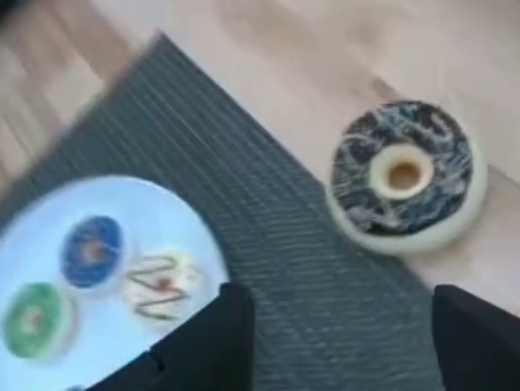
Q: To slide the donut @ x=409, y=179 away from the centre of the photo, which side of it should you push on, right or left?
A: Left.
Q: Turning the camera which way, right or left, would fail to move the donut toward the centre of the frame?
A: Left.
